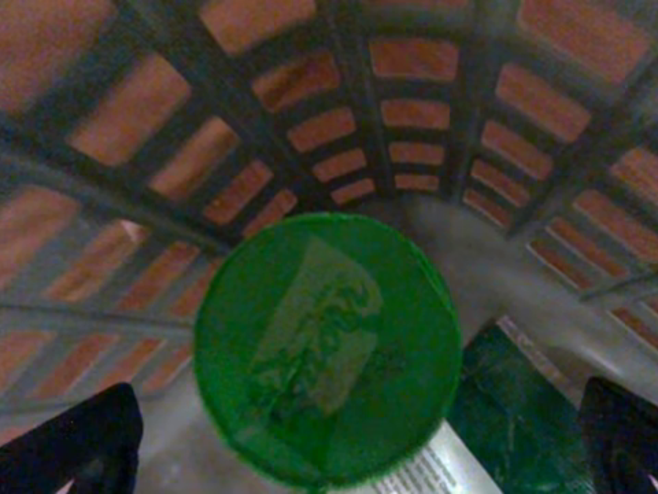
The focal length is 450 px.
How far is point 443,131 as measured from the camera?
0.415 feet

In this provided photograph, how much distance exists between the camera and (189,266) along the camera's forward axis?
0.463 ft

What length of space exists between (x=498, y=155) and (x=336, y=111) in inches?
1.87

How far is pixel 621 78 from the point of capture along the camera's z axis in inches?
2.82

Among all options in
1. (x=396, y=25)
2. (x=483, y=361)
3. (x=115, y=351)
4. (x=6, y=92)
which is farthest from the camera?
(x=483, y=361)

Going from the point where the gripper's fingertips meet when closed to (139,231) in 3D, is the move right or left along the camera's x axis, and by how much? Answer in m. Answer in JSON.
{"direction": "left", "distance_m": 0.054}

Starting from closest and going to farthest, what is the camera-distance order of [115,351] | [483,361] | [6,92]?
1. [6,92]
2. [115,351]
3. [483,361]

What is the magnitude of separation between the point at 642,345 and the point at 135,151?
167 mm

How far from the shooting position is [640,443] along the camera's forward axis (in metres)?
0.07

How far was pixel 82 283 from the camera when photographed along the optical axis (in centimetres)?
11.5

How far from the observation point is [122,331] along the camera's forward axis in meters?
0.14

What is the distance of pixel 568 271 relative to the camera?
150 mm

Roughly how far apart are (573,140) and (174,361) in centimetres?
15.8

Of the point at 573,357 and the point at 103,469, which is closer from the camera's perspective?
the point at 103,469

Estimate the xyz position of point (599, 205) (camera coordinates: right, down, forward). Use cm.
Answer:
(6.7, -1.0, 10.5)

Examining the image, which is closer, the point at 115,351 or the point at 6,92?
the point at 6,92

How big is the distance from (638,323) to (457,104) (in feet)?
0.32

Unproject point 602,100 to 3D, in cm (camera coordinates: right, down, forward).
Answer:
(5.1, -2.7, 7.9)

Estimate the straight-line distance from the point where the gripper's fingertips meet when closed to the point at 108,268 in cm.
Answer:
7.2

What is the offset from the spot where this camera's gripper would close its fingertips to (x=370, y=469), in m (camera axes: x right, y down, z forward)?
(0.003, 0.018, 0.007)

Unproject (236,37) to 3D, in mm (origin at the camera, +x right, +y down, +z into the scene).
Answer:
(-19, -42, 91)

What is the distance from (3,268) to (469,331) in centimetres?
14.8

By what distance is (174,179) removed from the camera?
11.1 centimetres

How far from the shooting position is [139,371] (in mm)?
164

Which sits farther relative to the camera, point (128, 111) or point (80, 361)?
point (80, 361)

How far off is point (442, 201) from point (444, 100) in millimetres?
68

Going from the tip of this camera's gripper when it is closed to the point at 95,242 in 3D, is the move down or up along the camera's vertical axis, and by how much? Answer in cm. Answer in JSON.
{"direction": "up", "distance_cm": 3.5}
